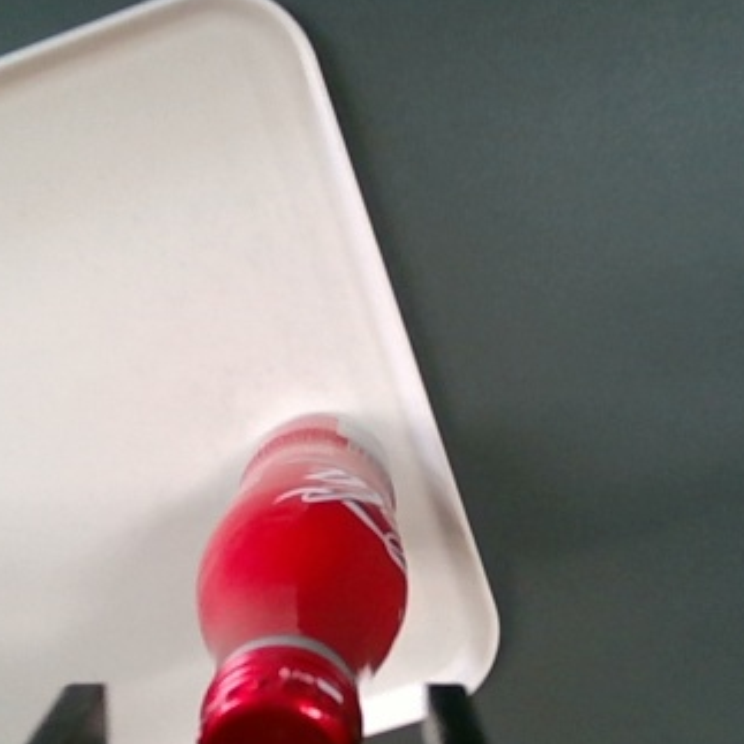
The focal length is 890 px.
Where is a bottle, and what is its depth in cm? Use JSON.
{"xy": [305, 572], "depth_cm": 18.7}
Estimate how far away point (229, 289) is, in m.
0.313
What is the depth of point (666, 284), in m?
0.311
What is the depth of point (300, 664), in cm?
15.0
